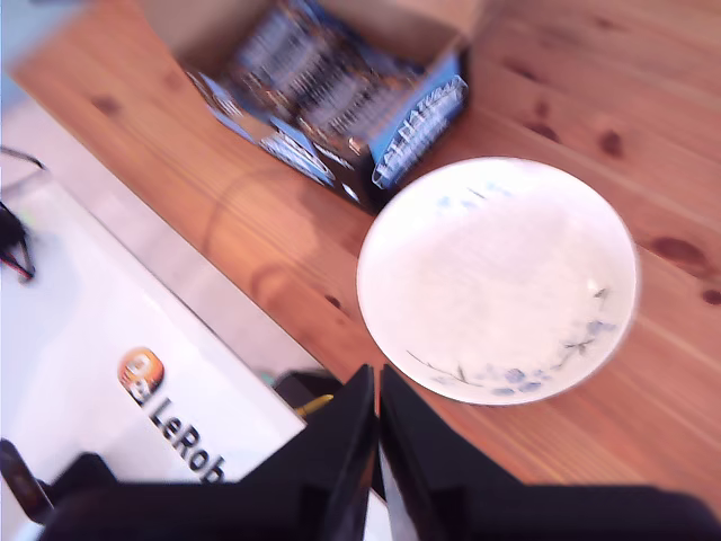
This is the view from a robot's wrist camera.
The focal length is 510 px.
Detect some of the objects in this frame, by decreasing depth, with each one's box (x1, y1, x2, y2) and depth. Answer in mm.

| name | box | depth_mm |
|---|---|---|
| white LeRobot board | [0, 180, 303, 540] | 451 |
| blue cardboard snack box | [143, 0, 499, 214] | 432 |
| white floral plate | [357, 158, 639, 405] | 394 |

